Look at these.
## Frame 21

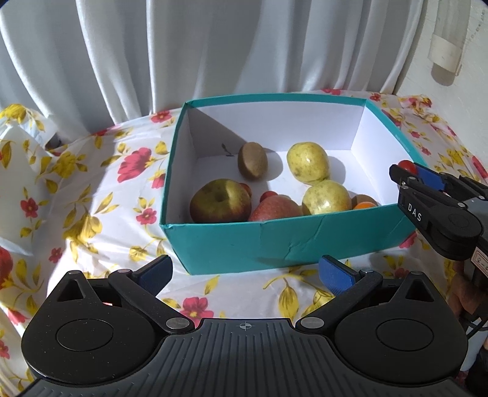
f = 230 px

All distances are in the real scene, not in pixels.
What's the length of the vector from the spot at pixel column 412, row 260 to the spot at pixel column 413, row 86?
60.1 cm

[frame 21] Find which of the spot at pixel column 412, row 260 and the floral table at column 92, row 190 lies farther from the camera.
the floral table at column 92, row 190

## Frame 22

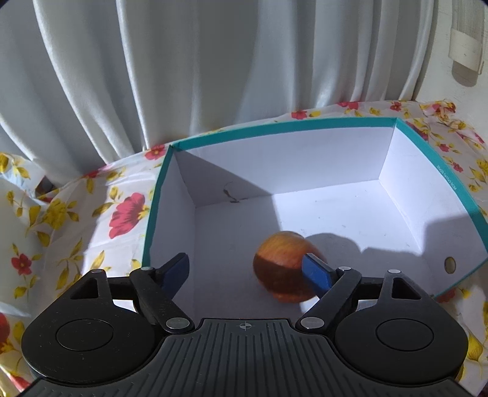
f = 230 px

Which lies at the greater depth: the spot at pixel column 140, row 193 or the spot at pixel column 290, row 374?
the spot at pixel column 140, row 193

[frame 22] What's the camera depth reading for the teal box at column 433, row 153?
17.9 cm

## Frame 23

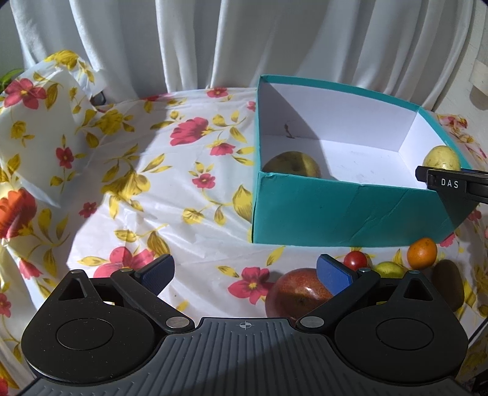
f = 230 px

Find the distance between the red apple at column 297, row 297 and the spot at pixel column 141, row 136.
36.0 cm

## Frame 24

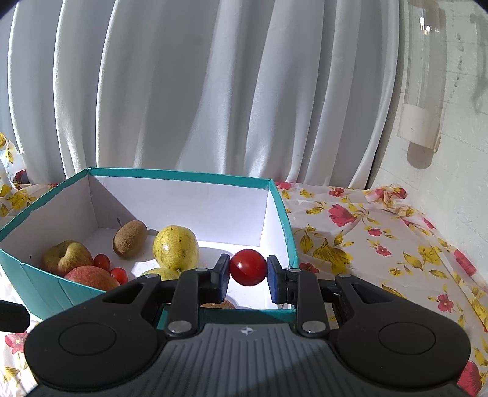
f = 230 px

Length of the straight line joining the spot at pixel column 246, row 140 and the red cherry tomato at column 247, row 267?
41.6 cm

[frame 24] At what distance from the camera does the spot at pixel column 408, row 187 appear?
46.9 cm

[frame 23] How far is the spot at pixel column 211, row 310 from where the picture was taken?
19.5 cm

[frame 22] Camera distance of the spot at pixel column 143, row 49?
26.1 cm

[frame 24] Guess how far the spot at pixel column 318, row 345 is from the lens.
4.8 cm

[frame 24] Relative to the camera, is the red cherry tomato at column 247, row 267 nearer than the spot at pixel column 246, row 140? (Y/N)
Y

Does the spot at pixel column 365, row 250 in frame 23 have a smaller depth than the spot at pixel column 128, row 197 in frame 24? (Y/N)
Y

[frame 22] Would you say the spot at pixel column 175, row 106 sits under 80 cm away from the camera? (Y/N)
Y

